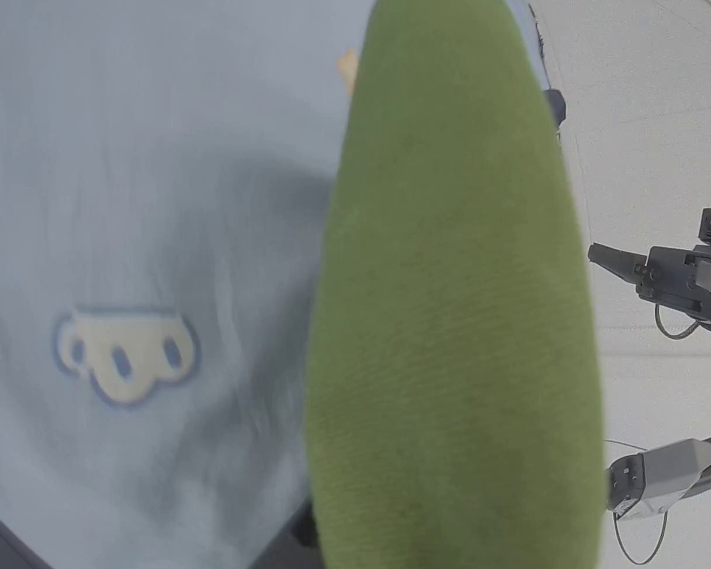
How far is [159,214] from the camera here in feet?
0.363

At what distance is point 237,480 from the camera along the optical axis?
0.125 m

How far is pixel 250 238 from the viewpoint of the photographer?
137mm

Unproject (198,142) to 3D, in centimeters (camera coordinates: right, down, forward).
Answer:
(-6.9, -6.0, 11.9)

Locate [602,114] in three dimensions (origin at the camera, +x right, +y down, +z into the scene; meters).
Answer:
(0.635, -0.458, 0.567)

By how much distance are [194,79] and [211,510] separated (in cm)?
19.2

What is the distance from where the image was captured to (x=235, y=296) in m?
0.132

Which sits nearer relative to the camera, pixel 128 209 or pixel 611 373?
pixel 128 209

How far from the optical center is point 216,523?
4.52 inches

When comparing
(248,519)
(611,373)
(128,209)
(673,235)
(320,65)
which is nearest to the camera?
(128,209)

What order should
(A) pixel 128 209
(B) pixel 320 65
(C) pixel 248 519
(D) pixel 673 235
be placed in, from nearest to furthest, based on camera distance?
(A) pixel 128 209
(C) pixel 248 519
(B) pixel 320 65
(D) pixel 673 235

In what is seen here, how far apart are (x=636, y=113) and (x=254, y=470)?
0.985 m

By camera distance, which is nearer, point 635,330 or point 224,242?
point 224,242

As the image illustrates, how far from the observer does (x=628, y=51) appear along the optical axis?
472 millimetres

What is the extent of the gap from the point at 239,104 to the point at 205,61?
28mm

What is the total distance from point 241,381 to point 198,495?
5.7 cm

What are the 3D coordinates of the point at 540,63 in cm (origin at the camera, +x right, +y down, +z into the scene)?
(45.8, -58.0, 57.8)

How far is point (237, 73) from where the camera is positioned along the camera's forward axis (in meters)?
0.128

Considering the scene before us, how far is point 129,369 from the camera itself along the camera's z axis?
102mm

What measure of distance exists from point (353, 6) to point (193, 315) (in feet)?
0.764

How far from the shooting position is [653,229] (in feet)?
1.675
